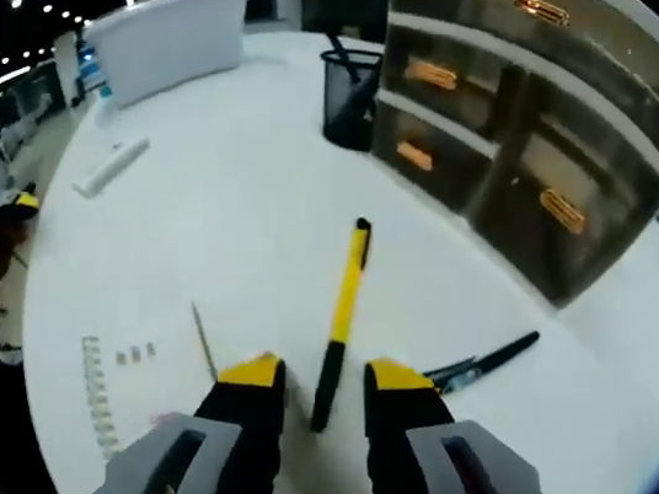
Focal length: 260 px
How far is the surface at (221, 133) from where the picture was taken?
Around 28.2 cm
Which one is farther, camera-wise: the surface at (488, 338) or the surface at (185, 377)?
The surface at (488, 338)
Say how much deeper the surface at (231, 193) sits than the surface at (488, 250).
Around 3.3 cm
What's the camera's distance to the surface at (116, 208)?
Around 19.7 cm
